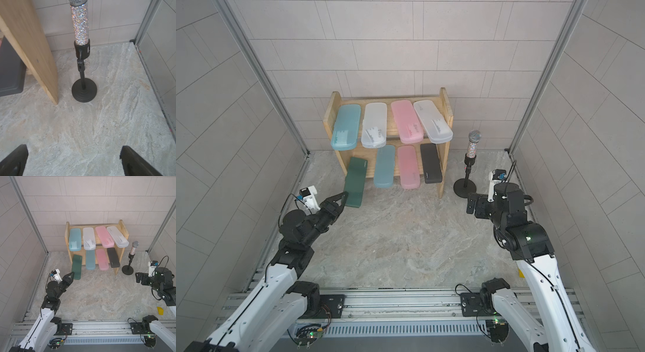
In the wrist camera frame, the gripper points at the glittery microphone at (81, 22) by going up.
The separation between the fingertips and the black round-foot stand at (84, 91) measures thirteen inches.
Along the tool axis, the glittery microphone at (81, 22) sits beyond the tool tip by nine inches.
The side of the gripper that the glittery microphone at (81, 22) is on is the right.
